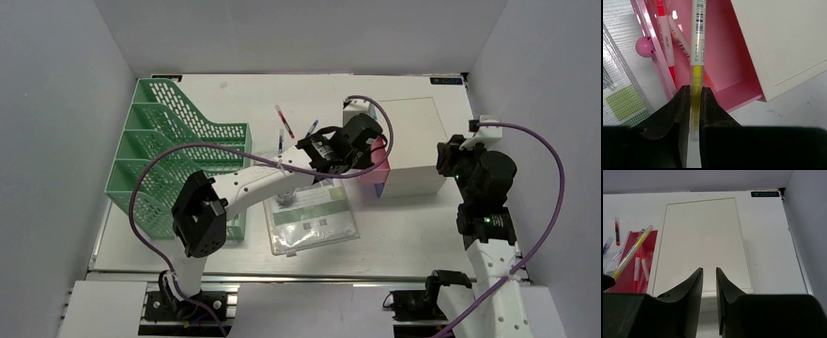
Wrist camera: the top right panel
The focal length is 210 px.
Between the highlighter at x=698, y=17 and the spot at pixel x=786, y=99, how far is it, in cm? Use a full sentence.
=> Taking depth into account, the spot at pixel x=786, y=99 and the highlighter at x=698, y=17 are 29.3 centimeters apart.
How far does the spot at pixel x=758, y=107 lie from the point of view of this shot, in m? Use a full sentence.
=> Seen from the camera, the spot at pixel x=758, y=107 lies at a depth of 0.369 meters.
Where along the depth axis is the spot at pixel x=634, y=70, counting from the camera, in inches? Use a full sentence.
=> The distance from the camera to the spot at pixel x=634, y=70 is 11.5 inches.
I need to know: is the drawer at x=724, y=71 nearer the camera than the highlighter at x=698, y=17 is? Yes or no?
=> No.
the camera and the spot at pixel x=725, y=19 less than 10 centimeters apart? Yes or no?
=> No.
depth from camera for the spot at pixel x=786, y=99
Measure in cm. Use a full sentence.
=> Measured from the camera, the spot at pixel x=786, y=99 is 38.9 centimeters away.
